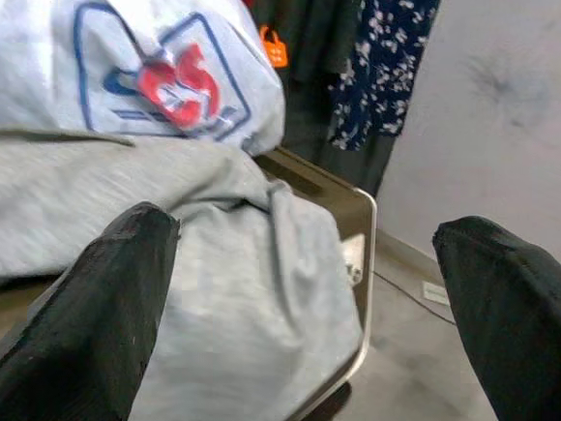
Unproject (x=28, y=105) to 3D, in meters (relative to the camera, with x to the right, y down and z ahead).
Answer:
(-0.168, -0.070, 0.258)

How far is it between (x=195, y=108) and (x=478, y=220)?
0.264m

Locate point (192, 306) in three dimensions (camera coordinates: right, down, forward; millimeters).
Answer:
(-51, 55, 226)

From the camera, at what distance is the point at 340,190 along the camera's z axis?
39.3cm

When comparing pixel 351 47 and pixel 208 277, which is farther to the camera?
pixel 351 47

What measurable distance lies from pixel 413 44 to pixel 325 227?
35.51 inches

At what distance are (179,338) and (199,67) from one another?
215mm

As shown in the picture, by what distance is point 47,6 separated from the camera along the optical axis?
0.866 ft

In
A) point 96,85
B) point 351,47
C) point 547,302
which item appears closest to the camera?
point 547,302

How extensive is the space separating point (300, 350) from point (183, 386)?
0.254 feet

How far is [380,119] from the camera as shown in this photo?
111.8 centimetres

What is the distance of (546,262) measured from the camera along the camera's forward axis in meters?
0.072

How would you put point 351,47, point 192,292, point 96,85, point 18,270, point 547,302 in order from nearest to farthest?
point 547,302, point 18,270, point 192,292, point 96,85, point 351,47

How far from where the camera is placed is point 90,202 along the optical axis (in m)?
0.215

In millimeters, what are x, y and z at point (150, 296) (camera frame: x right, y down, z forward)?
(-28, 18, 84)

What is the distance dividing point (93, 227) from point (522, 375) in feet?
0.665

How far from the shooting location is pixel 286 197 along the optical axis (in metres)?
0.285

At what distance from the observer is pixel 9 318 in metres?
0.189

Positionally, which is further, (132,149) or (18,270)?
(132,149)

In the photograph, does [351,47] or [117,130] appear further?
[351,47]

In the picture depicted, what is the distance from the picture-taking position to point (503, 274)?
0.074 meters

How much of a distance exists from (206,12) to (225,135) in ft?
0.350

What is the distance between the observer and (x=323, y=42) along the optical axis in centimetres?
86.2
